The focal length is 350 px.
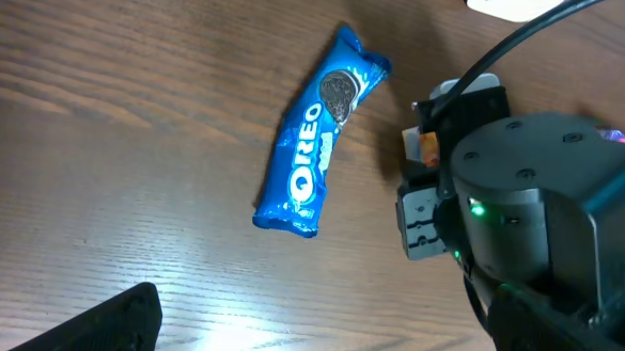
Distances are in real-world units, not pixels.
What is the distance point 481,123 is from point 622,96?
35.8 centimetres

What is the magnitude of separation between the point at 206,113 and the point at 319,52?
0.119 meters

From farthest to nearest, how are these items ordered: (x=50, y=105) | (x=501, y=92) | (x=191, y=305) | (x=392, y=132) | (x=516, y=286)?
(x=392, y=132), (x=191, y=305), (x=50, y=105), (x=501, y=92), (x=516, y=286)

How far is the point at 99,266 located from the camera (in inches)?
11.54

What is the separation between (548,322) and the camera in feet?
0.229

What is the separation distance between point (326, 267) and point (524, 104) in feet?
0.957

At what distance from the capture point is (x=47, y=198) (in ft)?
0.920

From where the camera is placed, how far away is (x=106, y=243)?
0.293 metres

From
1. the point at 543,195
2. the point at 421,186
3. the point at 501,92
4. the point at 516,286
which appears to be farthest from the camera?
the point at 421,186

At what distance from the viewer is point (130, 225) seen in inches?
11.70

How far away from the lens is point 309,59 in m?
0.325

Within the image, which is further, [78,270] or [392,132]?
[392,132]

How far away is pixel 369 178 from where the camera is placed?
0.348m

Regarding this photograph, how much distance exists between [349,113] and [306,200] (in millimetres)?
87

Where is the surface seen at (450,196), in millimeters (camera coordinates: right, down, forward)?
(96, 15, 239)

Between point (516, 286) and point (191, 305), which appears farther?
point (191, 305)

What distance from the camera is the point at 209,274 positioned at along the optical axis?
1.037ft

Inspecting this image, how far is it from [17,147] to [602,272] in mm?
370

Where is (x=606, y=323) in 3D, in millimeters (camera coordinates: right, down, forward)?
(115, 58, 130)

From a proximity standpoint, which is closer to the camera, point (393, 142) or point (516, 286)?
point (516, 286)

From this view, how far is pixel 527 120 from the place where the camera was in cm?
16.0

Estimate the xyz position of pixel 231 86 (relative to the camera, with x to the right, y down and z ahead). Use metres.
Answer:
(-0.071, -0.078, 0.310)

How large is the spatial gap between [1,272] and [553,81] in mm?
574
